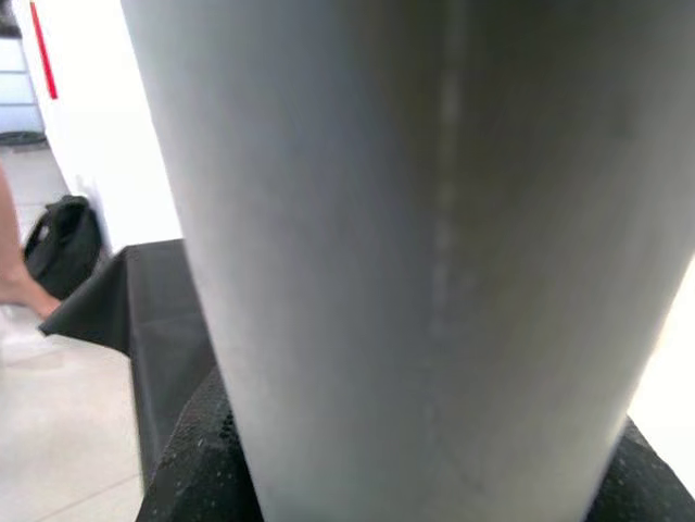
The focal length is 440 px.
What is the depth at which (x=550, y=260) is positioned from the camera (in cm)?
4.4

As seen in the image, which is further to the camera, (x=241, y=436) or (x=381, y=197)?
(x=241, y=436)

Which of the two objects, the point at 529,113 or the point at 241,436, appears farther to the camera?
the point at 241,436

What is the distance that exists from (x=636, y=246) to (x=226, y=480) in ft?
0.196

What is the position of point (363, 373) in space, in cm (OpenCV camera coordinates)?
(0.1, 1.3, 5.1)

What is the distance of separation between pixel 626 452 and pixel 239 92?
73 millimetres

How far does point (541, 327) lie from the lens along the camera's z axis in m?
0.047

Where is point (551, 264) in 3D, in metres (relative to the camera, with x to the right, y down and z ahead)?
(0.020, 0.001, 0.044)

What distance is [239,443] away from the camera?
65 millimetres

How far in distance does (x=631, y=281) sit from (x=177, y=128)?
5.3cm

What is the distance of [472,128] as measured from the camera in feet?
0.129

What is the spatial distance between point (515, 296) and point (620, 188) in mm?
14

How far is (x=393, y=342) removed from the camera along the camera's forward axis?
49mm

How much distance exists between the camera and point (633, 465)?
65 mm

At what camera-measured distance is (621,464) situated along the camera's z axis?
0.215 feet

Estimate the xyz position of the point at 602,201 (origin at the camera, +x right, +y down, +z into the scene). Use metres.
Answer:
(0.024, -0.005, 0.043)

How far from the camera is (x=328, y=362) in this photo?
0.052 meters

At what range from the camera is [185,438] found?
65 millimetres

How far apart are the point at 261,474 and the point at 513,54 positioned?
0.200ft
